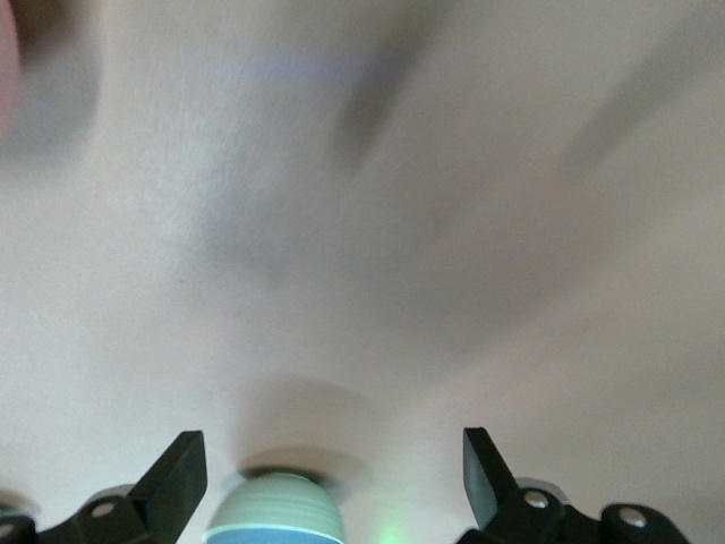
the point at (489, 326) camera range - 25.7 cm
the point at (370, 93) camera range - 16.1 cm
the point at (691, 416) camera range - 32.2 cm
